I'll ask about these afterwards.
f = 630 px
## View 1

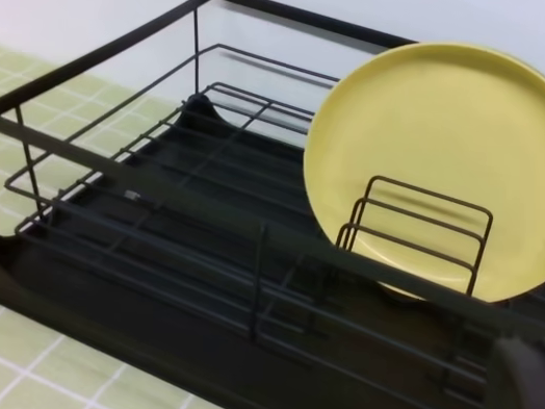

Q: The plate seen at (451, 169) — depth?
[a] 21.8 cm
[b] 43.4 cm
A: b
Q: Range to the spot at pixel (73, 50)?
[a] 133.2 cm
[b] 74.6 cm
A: b
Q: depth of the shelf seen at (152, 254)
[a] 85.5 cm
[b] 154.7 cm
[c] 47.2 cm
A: c
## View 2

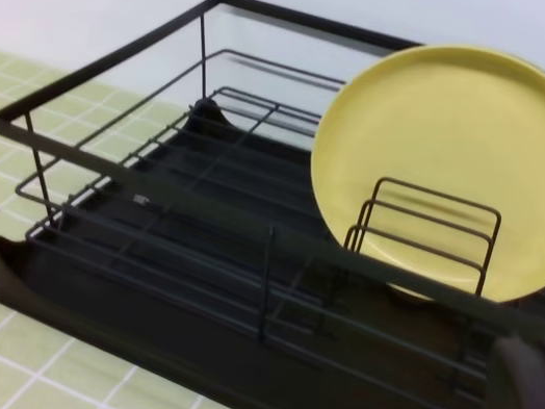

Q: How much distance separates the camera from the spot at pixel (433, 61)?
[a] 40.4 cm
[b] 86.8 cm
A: a
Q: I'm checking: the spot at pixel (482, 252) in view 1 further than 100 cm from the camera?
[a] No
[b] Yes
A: a
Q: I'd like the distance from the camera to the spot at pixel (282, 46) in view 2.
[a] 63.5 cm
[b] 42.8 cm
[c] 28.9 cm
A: a
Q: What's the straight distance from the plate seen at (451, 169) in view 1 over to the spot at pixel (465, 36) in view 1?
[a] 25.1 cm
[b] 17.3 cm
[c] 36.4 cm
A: b
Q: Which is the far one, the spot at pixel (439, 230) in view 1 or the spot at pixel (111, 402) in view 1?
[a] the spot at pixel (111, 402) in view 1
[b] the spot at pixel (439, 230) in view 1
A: b
